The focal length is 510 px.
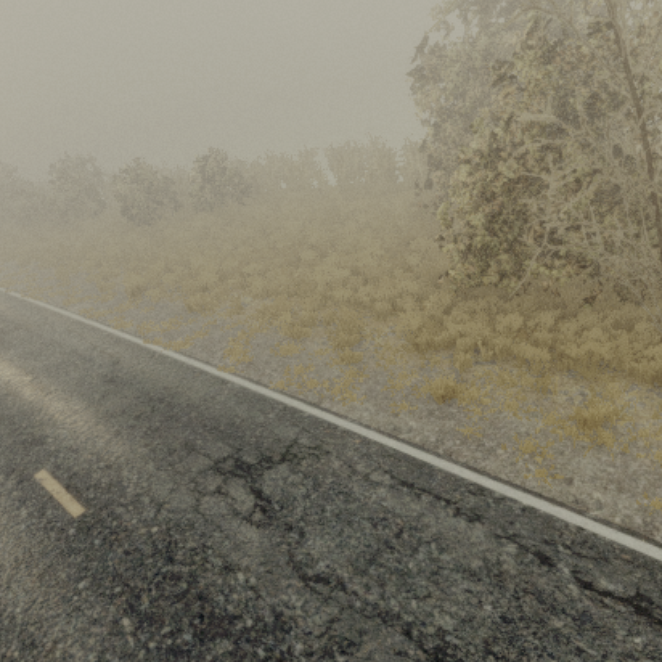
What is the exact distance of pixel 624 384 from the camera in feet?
26.3

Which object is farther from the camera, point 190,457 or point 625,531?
point 190,457

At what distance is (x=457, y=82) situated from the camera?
45.5 feet

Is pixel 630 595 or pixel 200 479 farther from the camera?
pixel 200 479

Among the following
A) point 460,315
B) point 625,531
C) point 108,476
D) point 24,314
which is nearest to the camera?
point 625,531

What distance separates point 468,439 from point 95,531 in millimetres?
5582

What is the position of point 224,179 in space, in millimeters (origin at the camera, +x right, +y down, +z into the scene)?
(-4811, -6908, 24176)

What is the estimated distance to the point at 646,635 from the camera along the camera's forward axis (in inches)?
179

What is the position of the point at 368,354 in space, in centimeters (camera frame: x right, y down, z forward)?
(81, 49, 1060)

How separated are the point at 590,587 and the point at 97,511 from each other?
264 inches

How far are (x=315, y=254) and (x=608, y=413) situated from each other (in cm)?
1045

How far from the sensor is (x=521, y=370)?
348 inches

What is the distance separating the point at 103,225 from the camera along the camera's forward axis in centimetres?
2707

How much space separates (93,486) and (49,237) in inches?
930

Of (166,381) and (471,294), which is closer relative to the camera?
(166,381)

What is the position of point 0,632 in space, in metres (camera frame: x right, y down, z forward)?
(-3.95, 3.63, 6.23)

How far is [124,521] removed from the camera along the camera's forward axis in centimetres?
742

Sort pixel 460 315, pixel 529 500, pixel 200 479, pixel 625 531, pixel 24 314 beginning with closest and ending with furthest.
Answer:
pixel 625 531, pixel 529 500, pixel 200 479, pixel 460 315, pixel 24 314

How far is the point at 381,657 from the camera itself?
4.88m

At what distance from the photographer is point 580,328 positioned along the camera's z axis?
950cm

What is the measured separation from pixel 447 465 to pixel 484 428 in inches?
43.7

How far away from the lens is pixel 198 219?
2267cm
